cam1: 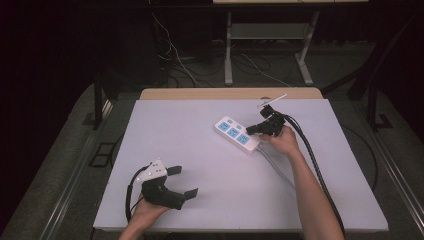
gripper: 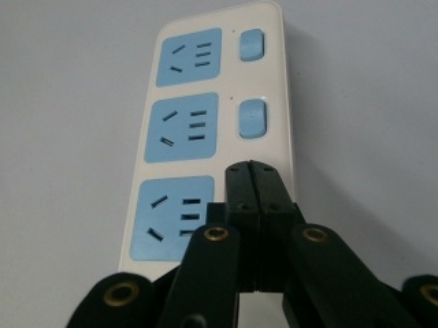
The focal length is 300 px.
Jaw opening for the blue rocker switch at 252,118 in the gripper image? 0.012 metres.
